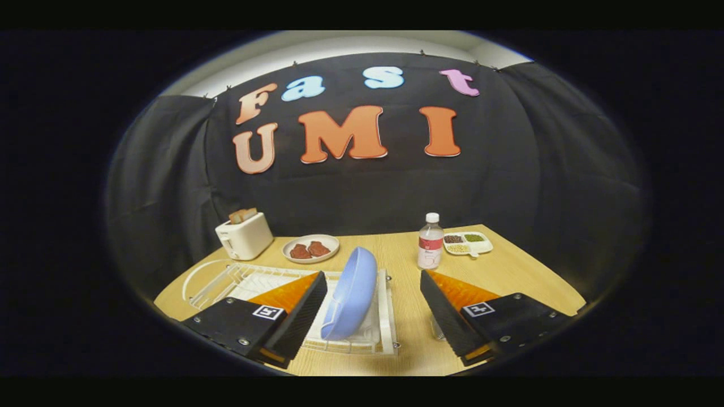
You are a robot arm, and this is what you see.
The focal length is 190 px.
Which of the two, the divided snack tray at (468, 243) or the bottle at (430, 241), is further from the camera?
The divided snack tray
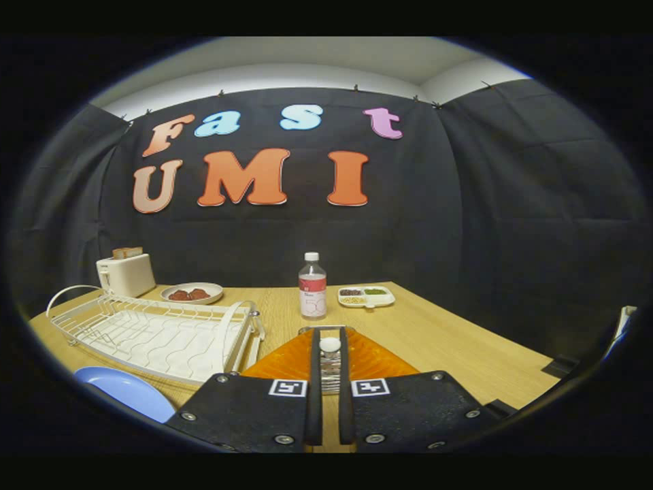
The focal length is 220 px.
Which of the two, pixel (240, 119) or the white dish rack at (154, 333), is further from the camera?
Pixel (240, 119)
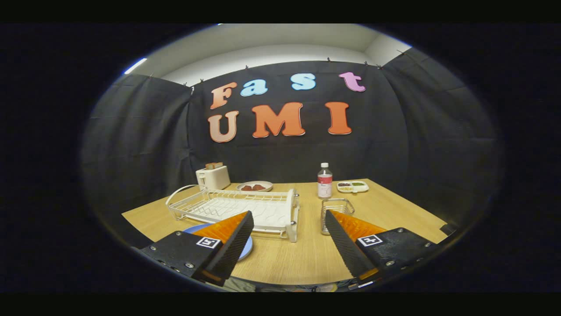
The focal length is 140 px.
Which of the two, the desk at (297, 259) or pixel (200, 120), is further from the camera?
Pixel (200, 120)
